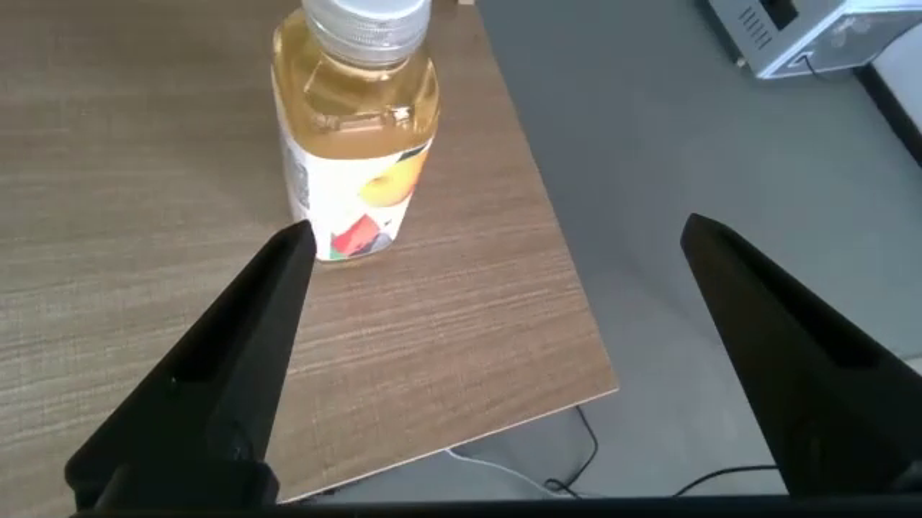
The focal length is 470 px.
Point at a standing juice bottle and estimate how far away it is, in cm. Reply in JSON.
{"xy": [353, 158], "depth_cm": 17.7}
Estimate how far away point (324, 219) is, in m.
0.222
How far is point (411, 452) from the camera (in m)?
0.257
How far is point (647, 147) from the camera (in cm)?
147.5
